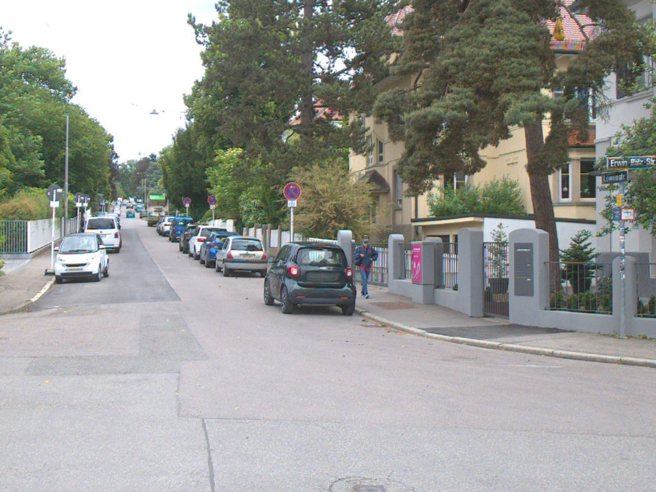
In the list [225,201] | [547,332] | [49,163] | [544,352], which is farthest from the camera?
[49,163]

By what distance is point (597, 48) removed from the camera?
55.7 ft

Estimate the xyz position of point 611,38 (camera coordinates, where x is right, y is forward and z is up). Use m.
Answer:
(5.47, 16.82, 3.85)

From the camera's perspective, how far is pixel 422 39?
18.2 metres

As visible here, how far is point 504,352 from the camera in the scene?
13.5m

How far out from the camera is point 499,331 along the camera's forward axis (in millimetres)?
15847

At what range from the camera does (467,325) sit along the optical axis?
16.8 meters

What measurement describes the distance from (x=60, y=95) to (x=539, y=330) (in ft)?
202

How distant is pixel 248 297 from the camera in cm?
2225

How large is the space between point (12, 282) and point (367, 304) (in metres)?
12.9

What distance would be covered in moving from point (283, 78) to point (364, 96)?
3596mm

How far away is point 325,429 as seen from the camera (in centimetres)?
711

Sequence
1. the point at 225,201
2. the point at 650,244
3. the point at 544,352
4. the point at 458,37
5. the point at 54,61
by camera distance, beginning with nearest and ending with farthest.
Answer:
the point at 544,352 → the point at 458,37 → the point at 650,244 → the point at 225,201 → the point at 54,61

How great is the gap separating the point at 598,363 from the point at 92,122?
6160 cm

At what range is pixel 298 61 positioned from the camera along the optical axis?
39016mm

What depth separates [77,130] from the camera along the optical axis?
63498 mm

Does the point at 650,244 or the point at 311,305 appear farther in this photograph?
the point at 650,244

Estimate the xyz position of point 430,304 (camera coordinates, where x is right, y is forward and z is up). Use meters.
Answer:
(2.41, 20.30, -1.32)

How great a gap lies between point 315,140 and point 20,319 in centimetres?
2200

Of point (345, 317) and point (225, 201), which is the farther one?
point (225, 201)

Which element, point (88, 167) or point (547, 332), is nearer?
point (547, 332)

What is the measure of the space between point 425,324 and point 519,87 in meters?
4.74

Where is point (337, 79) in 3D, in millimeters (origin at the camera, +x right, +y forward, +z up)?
(420, 40495, 7591)
